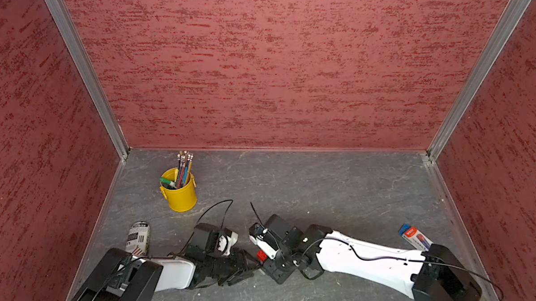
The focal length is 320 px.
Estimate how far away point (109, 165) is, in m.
1.181
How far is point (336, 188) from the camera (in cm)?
113.1
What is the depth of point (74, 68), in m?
0.958
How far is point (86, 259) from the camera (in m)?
1.009
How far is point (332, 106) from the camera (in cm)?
110.7
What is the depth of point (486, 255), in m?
0.984
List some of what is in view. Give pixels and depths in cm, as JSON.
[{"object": "coloured pencils in cup", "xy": [185, 159], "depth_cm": 97.0}, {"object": "yellow pencil cup", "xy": [180, 198], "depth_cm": 101.0}]
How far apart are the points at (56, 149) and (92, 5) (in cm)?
39.5
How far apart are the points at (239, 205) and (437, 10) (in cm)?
79.4
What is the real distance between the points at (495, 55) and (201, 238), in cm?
97.9
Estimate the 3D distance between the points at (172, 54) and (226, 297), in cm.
71.8
